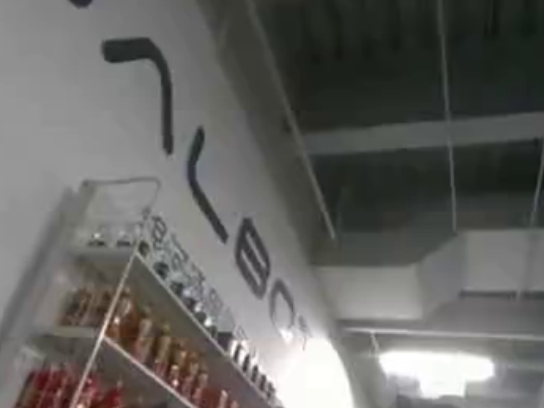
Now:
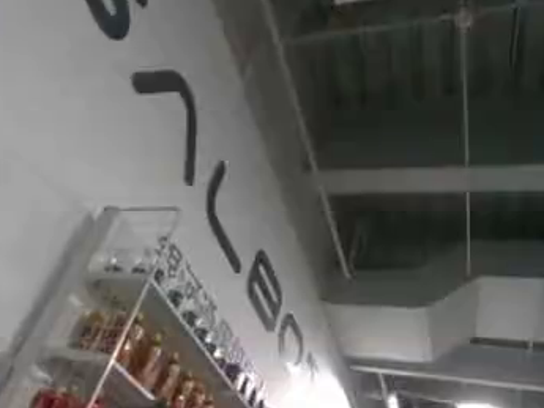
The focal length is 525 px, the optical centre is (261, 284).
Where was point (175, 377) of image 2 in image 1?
[167, 348]
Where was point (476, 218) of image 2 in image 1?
[460, 172]
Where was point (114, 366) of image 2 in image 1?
[104, 340]
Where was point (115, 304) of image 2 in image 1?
[102, 279]
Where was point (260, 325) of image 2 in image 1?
[250, 292]
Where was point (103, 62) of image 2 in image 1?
[68, 30]
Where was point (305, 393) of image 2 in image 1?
[298, 356]
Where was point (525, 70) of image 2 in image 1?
[503, 16]
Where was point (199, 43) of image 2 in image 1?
[168, 6]
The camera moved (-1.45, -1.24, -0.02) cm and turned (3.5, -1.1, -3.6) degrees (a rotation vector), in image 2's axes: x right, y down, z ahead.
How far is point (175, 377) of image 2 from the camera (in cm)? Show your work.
In image 1: (167, 348)
Lens distortion: small
With the camera's turn undone = (167, 348) rotated by (-3.5, 1.1, 3.6) degrees = (172, 375)
Parallax in x = 172 − 175 = -3 px, too small to triangulate
Depth by eye ≈ 226.1 cm
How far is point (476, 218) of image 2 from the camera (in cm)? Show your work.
In image 1: (460, 172)
Lens distortion: small
With the camera's turn undone = (460, 172) rotated by (-3.5, 1.1, 3.6) degrees = (475, 217)
Parallax in x = 475 − 476 = -1 px, too small to triangulate
Depth by eye ≈ 459.5 cm
